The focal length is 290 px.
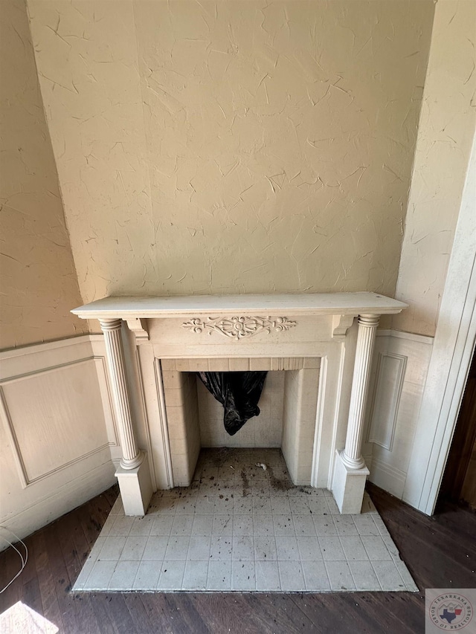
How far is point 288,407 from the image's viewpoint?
7.12 feet

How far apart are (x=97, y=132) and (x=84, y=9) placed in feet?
1.70

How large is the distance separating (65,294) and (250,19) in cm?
170

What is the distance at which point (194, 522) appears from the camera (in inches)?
70.2

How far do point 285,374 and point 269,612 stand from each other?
1.31m

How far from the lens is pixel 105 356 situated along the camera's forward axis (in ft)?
6.07

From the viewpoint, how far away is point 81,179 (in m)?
1.56

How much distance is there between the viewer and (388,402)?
6.12ft

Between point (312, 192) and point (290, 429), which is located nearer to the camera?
point (312, 192)

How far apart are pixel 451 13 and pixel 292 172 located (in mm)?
968

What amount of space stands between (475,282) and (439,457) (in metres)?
1.04

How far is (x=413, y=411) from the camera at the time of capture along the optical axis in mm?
1780

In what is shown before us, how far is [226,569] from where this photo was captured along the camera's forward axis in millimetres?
1523

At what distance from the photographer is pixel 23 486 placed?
167cm

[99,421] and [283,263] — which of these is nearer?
[283,263]

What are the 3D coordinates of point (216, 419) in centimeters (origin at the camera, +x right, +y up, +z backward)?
(-18, -85, -239)

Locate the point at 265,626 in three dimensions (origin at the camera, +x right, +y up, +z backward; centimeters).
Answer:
(13, -141, -131)

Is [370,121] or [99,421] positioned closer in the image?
[370,121]

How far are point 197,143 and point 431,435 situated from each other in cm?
211

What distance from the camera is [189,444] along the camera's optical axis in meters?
2.03

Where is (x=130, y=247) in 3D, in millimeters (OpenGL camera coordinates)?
(-610, 397, -1637)
